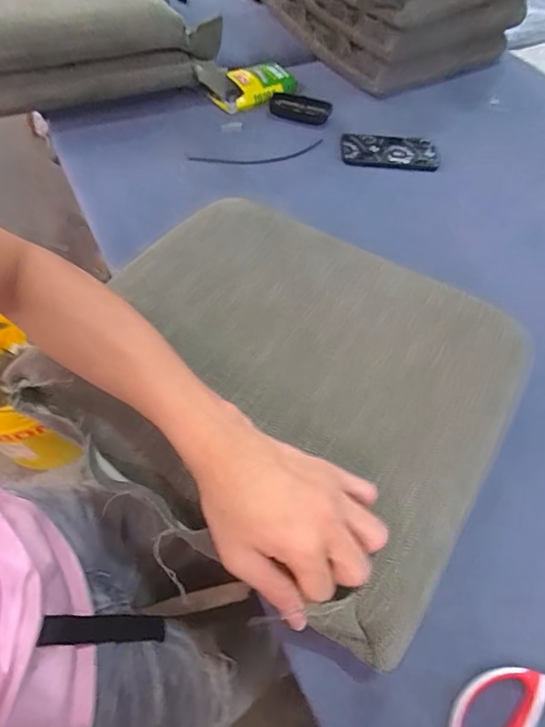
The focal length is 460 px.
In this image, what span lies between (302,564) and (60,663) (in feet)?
0.853

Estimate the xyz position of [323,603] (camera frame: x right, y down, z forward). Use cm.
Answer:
(3.5, 16.3, 31.2)

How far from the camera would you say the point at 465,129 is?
822mm

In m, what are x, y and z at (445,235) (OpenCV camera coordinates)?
(0.263, -0.195, 0.694)

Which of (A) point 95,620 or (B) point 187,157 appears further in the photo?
(B) point 187,157

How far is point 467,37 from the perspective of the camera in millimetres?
850

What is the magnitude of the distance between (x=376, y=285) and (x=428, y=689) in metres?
0.377

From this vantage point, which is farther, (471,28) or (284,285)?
(471,28)

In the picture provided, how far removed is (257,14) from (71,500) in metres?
1.087

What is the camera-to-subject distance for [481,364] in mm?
460

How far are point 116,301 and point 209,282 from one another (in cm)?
13.6

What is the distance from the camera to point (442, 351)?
45.9cm

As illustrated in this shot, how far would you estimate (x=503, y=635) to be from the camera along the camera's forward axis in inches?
15.59

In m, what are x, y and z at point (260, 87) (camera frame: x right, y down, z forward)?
(-0.020, -0.484, 0.796)

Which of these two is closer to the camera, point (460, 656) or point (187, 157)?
point (460, 656)

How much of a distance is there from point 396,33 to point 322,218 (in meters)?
0.359

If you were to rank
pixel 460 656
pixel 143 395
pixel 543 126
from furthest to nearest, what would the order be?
pixel 543 126 > pixel 460 656 > pixel 143 395

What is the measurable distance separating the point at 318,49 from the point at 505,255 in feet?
1.938

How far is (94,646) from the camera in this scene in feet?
1.409

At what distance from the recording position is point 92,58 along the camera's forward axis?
0.681 m

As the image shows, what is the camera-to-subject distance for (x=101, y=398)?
17.02 inches

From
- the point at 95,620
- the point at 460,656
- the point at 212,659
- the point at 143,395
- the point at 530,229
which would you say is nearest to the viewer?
the point at 143,395

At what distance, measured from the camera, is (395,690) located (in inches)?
14.75
